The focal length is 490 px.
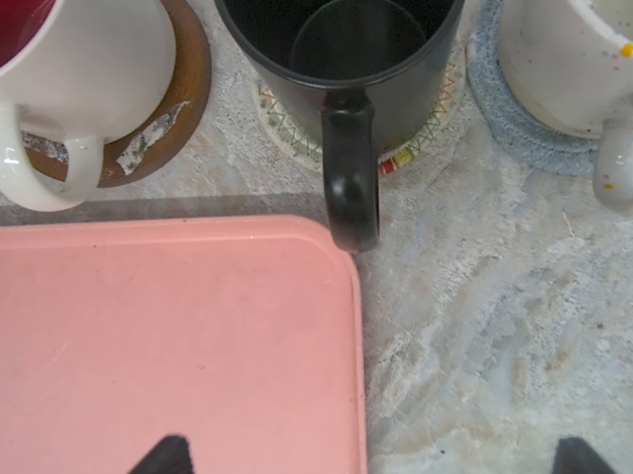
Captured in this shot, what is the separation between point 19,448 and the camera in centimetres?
26.6

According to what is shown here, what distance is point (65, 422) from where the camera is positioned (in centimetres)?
26.3

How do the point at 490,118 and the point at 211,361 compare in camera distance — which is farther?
the point at 211,361

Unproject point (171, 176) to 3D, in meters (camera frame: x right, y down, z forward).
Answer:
(-0.073, -0.031, 0.263)

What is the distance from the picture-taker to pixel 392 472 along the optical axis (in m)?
0.233

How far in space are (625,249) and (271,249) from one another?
0.170 metres

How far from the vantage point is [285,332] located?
9.63 inches

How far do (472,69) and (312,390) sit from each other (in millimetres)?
166

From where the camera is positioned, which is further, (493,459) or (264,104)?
(264,104)

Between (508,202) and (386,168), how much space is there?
0.201 feet

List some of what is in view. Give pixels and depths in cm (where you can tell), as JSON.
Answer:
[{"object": "wooden round", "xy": [185, 67], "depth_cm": 25.3}, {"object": "cream woven mat", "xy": [283, 128]}, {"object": "grey-blue mat", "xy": [526, 134], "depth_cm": 22.2}]

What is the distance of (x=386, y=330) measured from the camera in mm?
237

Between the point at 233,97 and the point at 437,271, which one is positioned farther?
the point at 233,97

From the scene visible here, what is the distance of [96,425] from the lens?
260mm

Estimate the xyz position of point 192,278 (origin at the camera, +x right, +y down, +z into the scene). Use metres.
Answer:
(-0.059, 0.017, 0.255)

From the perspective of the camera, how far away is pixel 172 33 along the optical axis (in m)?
0.245

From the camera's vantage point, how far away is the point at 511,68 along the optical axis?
7.78 inches

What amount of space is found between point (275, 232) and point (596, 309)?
0.157 metres
